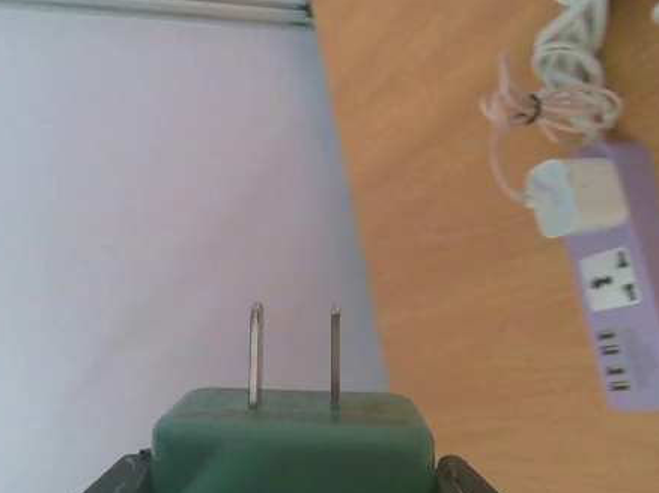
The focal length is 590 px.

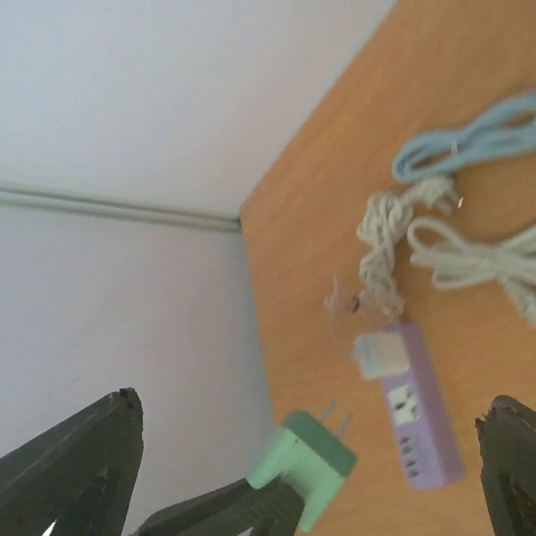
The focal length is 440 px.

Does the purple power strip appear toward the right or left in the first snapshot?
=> right
